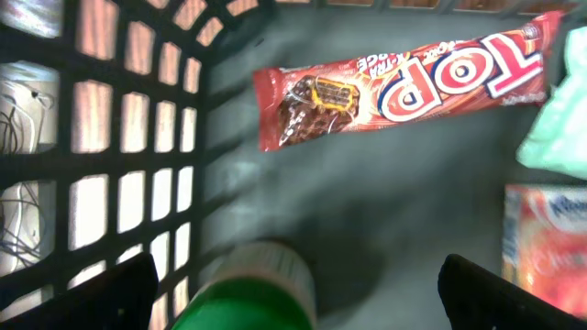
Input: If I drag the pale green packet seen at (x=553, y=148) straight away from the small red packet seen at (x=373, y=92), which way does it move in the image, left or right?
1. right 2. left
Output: 1. right
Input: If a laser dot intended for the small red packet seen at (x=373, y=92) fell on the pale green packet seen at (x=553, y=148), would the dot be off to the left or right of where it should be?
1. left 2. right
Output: 2. right
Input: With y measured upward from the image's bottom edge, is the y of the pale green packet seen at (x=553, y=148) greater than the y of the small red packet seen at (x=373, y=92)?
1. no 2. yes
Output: 1. no
